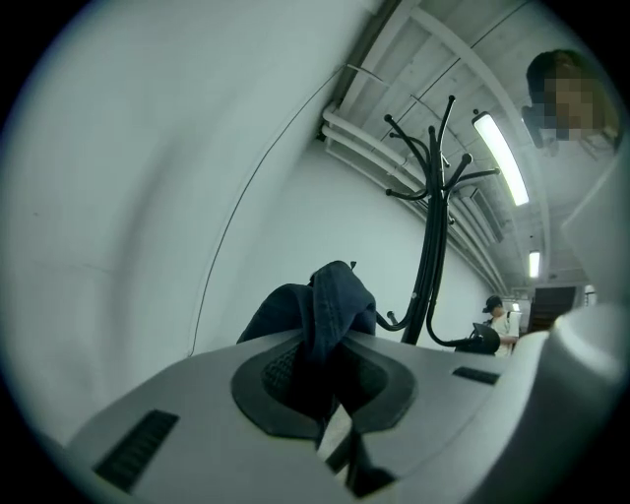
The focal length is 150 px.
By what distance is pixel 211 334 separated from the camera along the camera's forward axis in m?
0.914

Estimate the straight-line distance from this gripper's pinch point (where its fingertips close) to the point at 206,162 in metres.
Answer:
0.477

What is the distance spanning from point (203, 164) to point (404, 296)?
2.149 meters

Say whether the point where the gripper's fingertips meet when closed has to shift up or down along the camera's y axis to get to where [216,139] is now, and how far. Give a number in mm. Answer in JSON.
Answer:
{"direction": "up", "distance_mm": 360}

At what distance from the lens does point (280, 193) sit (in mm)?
1411

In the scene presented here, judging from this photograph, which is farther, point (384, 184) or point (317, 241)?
point (384, 184)

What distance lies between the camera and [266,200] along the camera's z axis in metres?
1.070

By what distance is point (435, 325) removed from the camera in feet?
5.978

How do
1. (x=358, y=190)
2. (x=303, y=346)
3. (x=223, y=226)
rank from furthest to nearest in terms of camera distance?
(x=358, y=190) > (x=223, y=226) > (x=303, y=346)

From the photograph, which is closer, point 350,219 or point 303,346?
point 303,346

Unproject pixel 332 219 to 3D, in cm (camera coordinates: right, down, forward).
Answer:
(17.4, -35.5, 155.2)

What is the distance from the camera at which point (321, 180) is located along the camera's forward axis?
157.9cm

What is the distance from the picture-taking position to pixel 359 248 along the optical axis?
5.246 ft

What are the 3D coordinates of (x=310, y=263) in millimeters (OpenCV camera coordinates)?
(-51, 106, 1426)

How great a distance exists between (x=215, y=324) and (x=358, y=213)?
1772 millimetres

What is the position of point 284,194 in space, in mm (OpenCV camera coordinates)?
(-313, -591, 1439)

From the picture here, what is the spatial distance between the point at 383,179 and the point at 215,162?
1992mm

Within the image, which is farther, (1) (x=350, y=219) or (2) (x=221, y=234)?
(1) (x=350, y=219)

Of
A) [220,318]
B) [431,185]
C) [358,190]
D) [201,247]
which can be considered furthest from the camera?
[358,190]

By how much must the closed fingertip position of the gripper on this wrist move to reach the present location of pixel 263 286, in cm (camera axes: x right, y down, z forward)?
(-48.0, 25.9, 117.0)

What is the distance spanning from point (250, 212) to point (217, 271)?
39.9 cm

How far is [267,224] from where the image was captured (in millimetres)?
1356

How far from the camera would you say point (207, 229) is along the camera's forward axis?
480 millimetres

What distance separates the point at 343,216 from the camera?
1594mm

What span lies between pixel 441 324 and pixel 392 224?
1876 millimetres

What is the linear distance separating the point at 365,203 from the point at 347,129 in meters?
0.848

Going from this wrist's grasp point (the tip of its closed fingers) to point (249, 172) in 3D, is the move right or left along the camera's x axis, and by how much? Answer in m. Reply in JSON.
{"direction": "left", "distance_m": 0.311}
